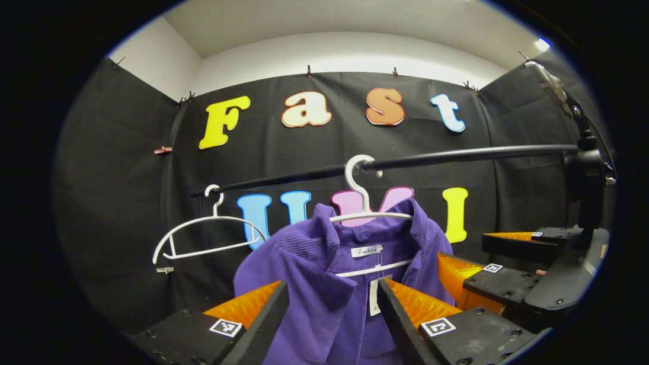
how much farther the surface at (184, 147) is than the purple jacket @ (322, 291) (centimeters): 62.3
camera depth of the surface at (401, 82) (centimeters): 86.7
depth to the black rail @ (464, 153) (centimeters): 20.1
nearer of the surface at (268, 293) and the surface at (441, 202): surface at (268, 293)
